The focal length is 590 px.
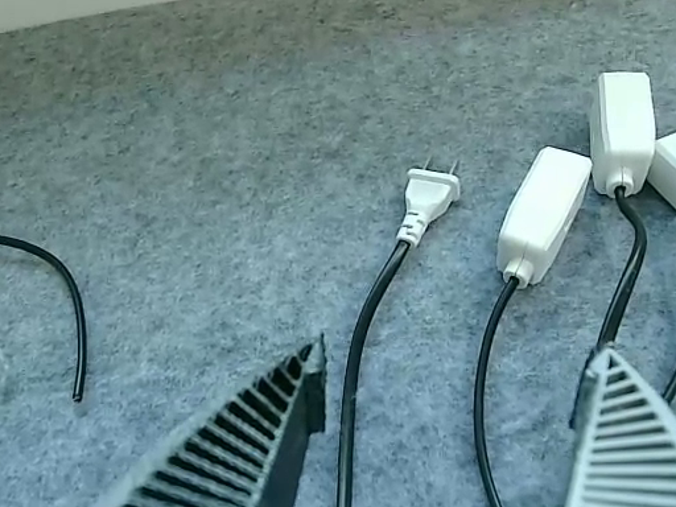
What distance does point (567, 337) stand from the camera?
21.2 cm

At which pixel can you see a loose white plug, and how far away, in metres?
[428,196], 0.253 metres

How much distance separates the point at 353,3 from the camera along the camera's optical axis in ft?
1.226

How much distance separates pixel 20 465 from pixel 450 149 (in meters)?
0.220

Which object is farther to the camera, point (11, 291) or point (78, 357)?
point (11, 291)

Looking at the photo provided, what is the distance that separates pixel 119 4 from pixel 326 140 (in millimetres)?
211

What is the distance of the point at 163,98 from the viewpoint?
34.6 centimetres

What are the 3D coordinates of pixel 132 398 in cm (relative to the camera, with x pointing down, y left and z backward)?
(5.5, 7.8, -22.8)

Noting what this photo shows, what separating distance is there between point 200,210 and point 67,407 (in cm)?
10.4

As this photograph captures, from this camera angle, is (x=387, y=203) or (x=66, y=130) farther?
(x=66, y=130)

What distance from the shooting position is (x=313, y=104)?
320 millimetres

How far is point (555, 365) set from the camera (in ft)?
0.678

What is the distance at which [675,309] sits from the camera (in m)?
0.211

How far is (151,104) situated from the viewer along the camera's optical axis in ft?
1.130

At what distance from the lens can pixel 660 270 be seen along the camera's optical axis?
8.76 inches

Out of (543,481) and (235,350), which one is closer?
(543,481)

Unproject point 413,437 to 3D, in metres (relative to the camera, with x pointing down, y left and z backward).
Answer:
(0.062, -0.026, -0.199)

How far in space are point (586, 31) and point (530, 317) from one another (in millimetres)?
184
